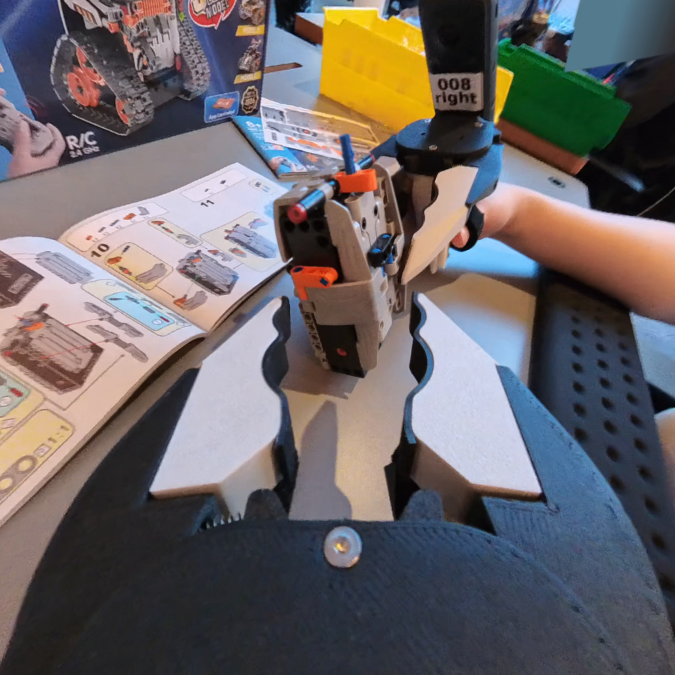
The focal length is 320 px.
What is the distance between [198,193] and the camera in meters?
0.287

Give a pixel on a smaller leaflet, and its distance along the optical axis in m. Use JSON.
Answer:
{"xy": [301, 136], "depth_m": 0.399}

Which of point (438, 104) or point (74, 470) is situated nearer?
point (74, 470)

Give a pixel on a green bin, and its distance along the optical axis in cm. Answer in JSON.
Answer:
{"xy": [559, 107], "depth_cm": 60.6}

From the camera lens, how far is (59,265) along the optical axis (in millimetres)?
195

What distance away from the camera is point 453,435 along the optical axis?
0.236 ft

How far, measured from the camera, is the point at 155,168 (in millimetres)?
294

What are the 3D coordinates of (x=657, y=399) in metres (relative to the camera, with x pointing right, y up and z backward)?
(0.481, -0.092, -0.457)

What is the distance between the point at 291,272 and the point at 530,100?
78.1 cm

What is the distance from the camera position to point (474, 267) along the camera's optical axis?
1.096 feet

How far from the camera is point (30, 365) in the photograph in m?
0.163

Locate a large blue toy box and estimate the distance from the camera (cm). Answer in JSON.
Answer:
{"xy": [117, 50], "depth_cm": 24.5}

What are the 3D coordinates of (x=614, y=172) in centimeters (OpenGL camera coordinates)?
(73.5, 43.9, -78.8)

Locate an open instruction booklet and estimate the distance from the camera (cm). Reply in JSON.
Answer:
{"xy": [109, 300], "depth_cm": 19.0}

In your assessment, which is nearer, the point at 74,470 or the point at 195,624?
the point at 195,624

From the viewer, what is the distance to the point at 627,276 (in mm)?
298

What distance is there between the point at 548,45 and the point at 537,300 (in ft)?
3.259

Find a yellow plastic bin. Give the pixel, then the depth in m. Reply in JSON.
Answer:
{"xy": [367, 66], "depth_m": 0.453}

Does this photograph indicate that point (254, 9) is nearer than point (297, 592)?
No

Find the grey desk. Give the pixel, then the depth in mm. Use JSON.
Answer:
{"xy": [117, 177], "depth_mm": 275}

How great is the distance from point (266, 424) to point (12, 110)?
303 millimetres

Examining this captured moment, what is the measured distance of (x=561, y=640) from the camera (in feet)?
0.135

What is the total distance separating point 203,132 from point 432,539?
430 millimetres
